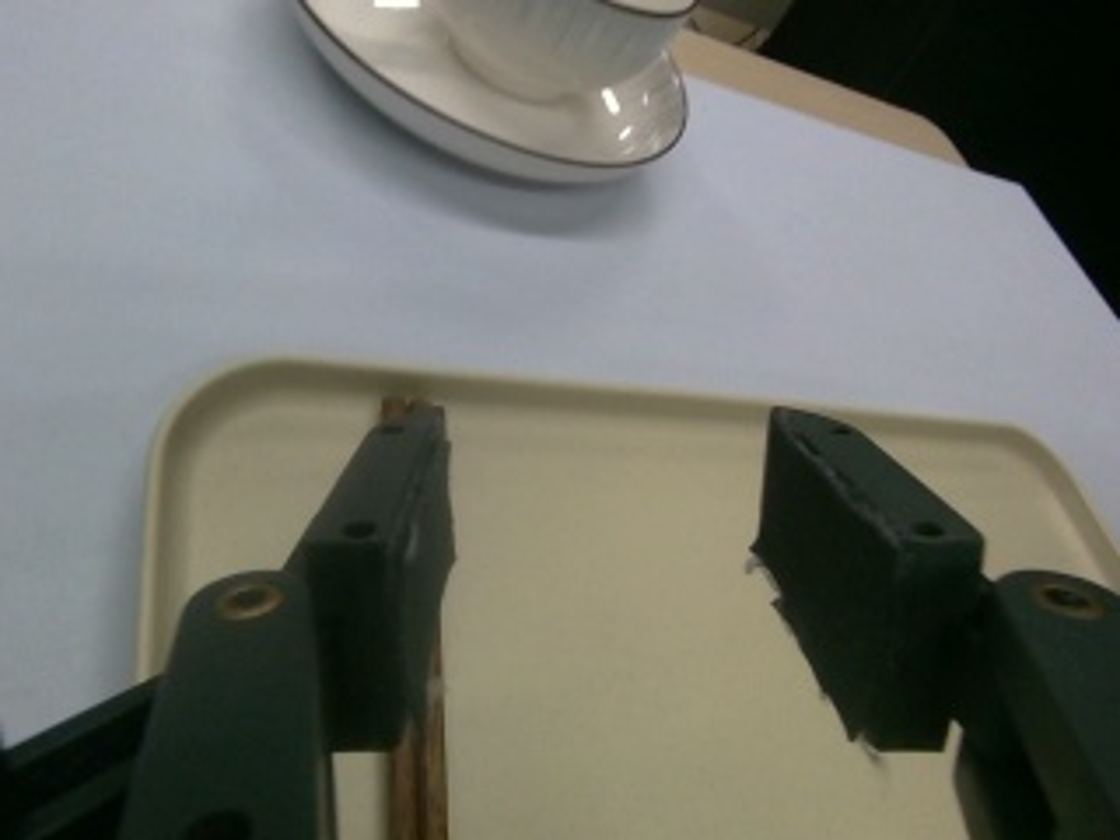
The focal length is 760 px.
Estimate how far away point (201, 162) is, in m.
0.24
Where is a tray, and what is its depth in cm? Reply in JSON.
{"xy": [642, 726], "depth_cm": 19.7}
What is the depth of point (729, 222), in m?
0.36
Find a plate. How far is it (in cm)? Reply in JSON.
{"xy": [575, 138], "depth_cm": 32.5}
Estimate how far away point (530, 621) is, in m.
0.20
